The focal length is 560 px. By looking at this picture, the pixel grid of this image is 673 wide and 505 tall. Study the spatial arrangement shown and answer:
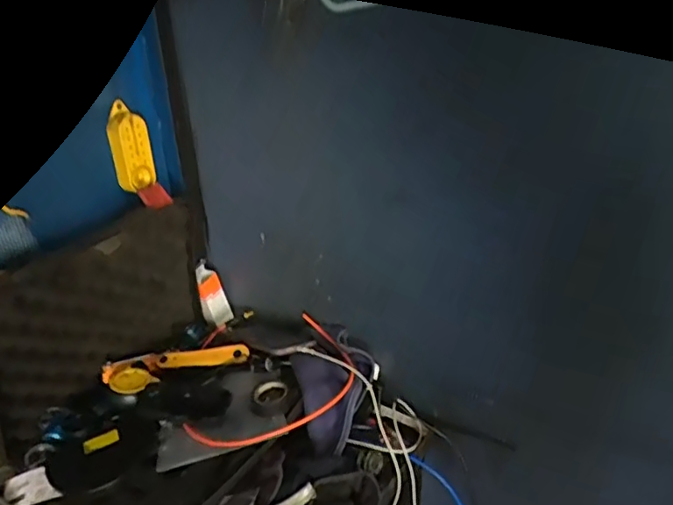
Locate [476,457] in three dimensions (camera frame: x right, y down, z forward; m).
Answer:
(0.185, 0.271, 0.738)

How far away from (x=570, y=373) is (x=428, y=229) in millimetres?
214

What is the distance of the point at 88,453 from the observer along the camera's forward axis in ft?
2.189

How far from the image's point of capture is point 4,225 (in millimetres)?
655

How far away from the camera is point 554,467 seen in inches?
26.62

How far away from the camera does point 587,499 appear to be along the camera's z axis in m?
0.669

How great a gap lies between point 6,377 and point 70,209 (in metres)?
0.254

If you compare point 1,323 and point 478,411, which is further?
point 478,411

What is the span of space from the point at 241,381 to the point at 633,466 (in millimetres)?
479

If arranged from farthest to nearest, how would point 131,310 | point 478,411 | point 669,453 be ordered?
point 131,310 > point 478,411 > point 669,453

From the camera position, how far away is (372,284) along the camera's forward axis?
71.2cm

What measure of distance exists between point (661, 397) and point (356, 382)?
34.4 cm

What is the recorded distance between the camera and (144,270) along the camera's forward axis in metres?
0.784

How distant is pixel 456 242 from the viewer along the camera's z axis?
0.550 metres

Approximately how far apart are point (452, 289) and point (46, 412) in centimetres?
54.5

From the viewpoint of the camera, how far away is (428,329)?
2.274ft

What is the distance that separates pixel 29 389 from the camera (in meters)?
0.692

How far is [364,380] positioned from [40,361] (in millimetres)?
407

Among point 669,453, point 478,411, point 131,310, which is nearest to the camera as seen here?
point 669,453

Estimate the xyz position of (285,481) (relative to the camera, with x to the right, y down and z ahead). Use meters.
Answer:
(-0.059, 0.265, 0.644)

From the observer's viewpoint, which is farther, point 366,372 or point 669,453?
point 366,372

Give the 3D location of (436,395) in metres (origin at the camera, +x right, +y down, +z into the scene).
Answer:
(0.136, 0.195, 0.758)
